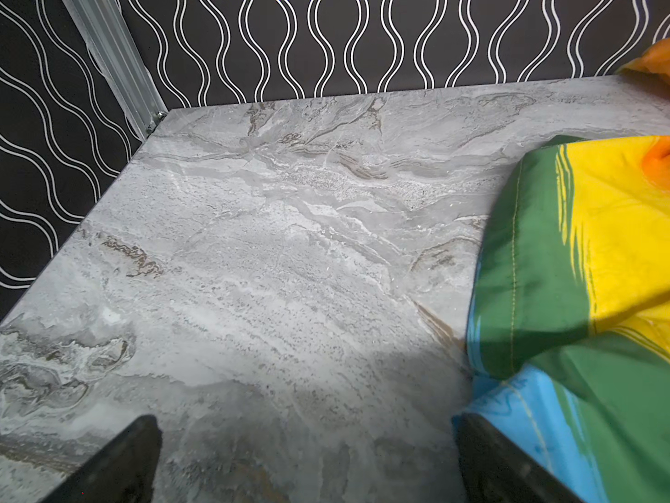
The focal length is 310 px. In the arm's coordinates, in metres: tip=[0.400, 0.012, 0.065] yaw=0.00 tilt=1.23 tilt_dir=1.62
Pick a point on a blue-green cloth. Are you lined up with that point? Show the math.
Blue-green cloth: at (617, 262)
Where the gripper would land if lowered straight down: (325, 478)
Offset right in the picture ≈ 0.152 m
Offset up in the picture ≈ 0.076 m
Picture right, in the arm's axes = (cos(yaw), sin(yaw)) = (cos(0.00), sin(0.00)) = (1.000, 0.000)
Picture up, in the arm's axes = (-sin(yaw), cos(yaw)) = (0.000, 1.000)
Move = offset right · picture right + offset up · picture up = 0.152 · (1.000, 0.000) + 0.076 · (0.000, 1.000) = (0.152, 0.076) m
Target = tip + move = (0.400, 0.012) + (0.152, 0.076) = (0.552, 0.088) m
Length of the move = √(0.152² + 0.076²) = 0.170 m
Lined up (within 0.02 m)? 0.170 ≥ 0.02, so no
